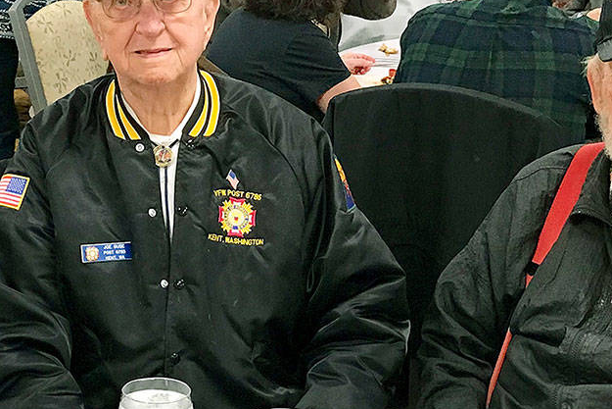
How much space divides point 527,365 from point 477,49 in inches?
53.0

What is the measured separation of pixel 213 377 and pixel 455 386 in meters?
0.41

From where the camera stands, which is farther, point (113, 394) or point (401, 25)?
point (401, 25)

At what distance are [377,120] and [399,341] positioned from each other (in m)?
0.79

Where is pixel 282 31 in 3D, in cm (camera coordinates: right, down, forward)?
(-7, -50, 366)

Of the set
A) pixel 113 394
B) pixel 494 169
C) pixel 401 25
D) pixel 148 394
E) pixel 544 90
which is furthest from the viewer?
pixel 401 25

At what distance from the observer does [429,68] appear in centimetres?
334

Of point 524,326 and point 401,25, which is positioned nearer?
point 524,326

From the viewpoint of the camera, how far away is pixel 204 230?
2.13 metres

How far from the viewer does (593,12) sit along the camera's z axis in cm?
535

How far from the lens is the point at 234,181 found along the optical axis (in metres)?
2.16

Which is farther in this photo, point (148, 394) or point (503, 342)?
point (503, 342)

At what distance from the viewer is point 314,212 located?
86.6 inches

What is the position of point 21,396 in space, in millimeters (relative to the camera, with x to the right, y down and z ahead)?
(-458, 309, 1963)

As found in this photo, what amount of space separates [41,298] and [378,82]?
7.69 ft

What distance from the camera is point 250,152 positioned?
218 centimetres

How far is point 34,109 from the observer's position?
3.69m

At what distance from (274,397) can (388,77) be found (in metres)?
2.16

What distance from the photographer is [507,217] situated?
220cm

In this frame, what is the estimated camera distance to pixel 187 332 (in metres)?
2.10

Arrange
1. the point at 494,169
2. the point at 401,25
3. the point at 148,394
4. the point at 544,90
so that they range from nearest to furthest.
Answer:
1. the point at 148,394
2. the point at 494,169
3. the point at 544,90
4. the point at 401,25

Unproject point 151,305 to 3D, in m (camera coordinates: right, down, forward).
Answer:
(-0.26, 0.17, 2.10)

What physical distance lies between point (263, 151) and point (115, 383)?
0.48m
